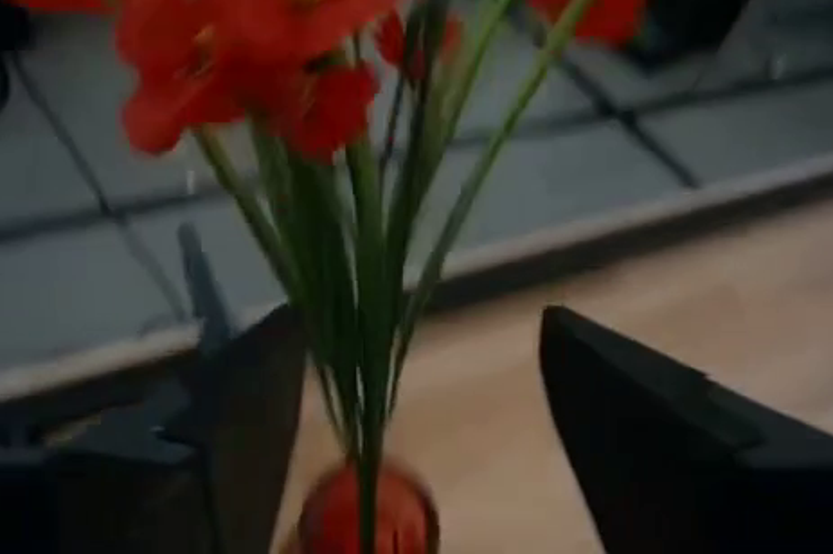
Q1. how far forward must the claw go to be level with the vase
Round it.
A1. 4 cm

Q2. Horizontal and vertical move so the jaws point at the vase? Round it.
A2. left: 0 cm, then down: 8 cm

